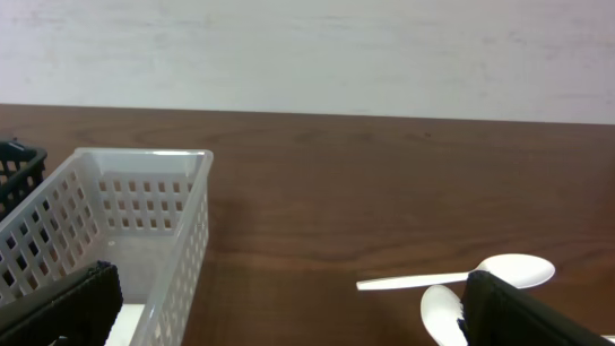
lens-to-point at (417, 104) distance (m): 0.612
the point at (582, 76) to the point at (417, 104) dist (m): 0.255
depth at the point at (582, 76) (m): 0.590
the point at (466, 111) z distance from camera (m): 0.620
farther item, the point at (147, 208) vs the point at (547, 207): point at (547, 207)
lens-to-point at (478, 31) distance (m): 0.550
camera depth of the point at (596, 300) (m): 0.318
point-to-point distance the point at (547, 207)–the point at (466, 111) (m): 0.241
